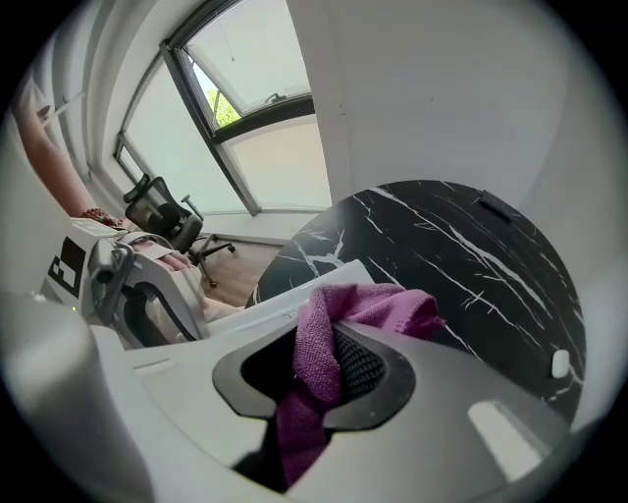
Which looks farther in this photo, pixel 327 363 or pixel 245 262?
pixel 245 262

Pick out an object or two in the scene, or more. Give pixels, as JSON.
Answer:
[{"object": "window", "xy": [246, 97]}]

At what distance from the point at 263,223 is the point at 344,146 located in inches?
39.65

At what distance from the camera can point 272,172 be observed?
1.035 m

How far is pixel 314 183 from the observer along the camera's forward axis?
101.7 cm

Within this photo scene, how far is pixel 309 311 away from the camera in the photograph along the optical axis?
0.098m

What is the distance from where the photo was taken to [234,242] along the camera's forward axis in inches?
53.88

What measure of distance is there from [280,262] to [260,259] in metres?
0.985

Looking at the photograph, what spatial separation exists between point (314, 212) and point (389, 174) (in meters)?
0.750

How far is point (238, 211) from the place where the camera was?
4.900 ft

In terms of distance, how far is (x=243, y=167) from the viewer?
105.4 centimetres

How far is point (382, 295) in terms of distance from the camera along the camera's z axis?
106mm

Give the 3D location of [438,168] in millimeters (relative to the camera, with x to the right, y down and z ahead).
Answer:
(488, -327, 455)

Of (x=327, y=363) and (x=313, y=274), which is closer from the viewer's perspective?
(x=327, y=363)

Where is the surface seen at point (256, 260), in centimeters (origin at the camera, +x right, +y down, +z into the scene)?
(-50.5, 9.6, 117.1)

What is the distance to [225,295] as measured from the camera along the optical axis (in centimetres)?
104.0

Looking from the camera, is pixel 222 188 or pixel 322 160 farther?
pixel 222 188

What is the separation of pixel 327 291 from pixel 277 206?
1.352 metres
